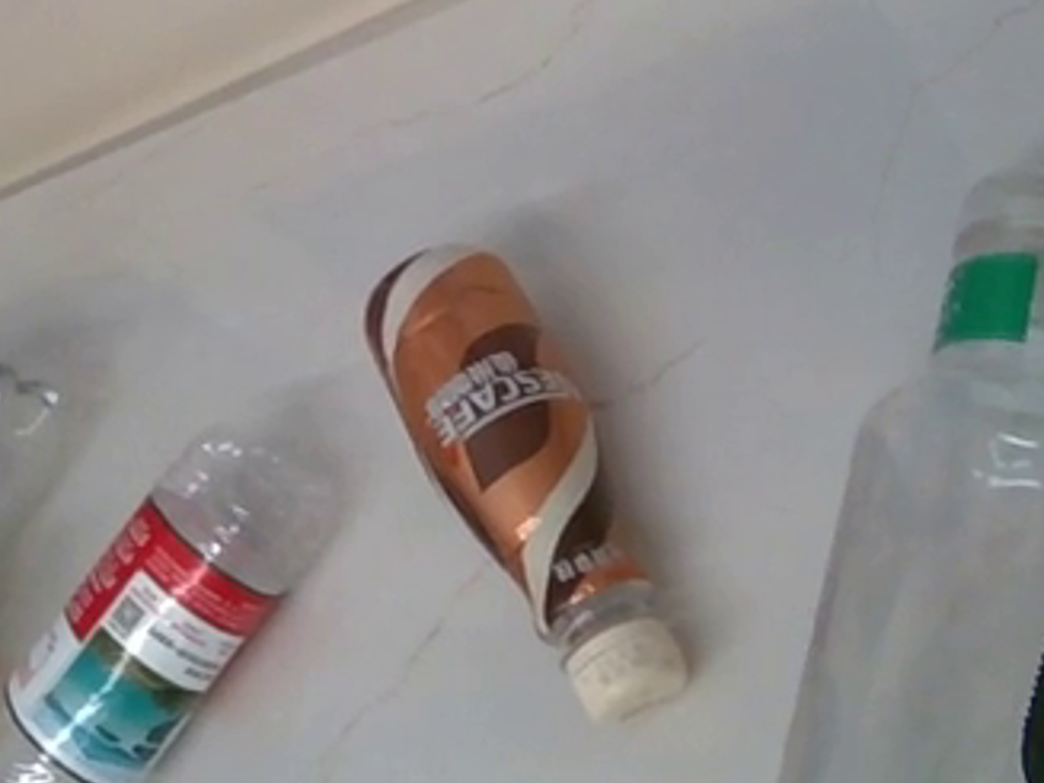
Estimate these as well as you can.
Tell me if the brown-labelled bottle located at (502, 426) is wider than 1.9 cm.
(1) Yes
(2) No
(1) Yes
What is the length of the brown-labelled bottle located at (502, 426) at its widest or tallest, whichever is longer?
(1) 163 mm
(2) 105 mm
(1) 163 mm
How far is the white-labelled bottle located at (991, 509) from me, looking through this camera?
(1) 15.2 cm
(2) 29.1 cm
(2) 29.1 cm
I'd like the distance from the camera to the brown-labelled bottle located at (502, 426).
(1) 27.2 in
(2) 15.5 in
(2) 15.5 in
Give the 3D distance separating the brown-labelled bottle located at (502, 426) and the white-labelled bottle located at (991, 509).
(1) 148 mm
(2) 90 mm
(1) 148 mm
